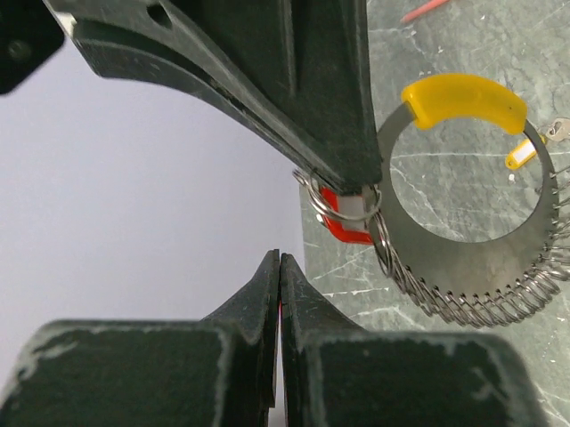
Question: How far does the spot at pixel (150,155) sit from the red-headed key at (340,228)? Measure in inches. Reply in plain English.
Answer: The distance of the red-headed key at (340,228) from the spot at pixel (150,155) is about 26.8 in.

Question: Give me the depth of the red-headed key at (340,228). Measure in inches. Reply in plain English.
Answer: The range from the camera to the red-headed key at (340,228) is 4.4 in.

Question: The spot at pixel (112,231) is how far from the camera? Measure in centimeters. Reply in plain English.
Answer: The z-distance from the camera to the spot at pixel (112,231) is 64.7 cm.

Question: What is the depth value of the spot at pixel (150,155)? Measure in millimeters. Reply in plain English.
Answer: The spot at pixel (150,155) appears at a camera distance of 713 mm.

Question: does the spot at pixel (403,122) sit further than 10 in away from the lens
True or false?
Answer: False

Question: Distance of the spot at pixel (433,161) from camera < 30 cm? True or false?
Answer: False

